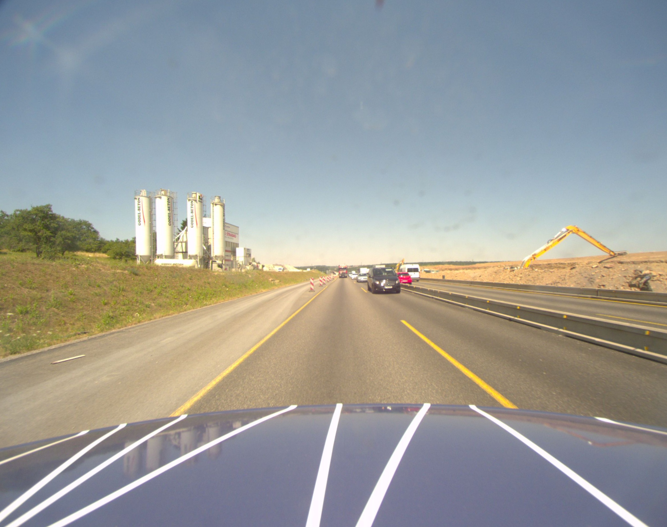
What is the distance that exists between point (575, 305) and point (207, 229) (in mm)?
75270

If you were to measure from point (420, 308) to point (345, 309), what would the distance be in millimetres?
3315

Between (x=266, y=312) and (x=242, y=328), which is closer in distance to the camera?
(x=242, y=328)

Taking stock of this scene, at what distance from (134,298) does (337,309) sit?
1090cm

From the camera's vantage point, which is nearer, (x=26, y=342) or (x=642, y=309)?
(x=26, y=342)

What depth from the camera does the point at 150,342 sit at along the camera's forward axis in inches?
274

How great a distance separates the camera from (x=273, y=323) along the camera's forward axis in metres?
8.85

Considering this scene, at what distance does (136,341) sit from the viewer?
23.2 feet

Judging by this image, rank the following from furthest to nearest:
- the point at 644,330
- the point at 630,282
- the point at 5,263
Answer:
1. the point at 630,282
2. the point at 5,263
3. the point at 644,330

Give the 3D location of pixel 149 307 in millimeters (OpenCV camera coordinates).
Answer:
(-9772, 2387, 13957)

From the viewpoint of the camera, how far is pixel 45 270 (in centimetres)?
1215

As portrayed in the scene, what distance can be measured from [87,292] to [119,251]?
67221mm

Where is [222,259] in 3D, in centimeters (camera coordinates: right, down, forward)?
(-2526, -88, 6004)

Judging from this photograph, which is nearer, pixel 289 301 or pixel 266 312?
pixel 266 312

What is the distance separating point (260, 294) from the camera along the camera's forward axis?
22.1 m

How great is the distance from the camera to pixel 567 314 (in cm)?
881

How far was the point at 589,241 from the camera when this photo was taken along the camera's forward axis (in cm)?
3899

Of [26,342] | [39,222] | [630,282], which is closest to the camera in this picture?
[26,342]

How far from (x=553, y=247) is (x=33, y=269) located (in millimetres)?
54250

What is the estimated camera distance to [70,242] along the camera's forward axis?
58538 millimetres

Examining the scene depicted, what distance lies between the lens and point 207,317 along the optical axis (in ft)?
36.2

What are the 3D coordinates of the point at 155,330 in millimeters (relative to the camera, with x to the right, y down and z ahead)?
(-5734, 2187, 8418)

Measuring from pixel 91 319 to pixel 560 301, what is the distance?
2082 centimetres
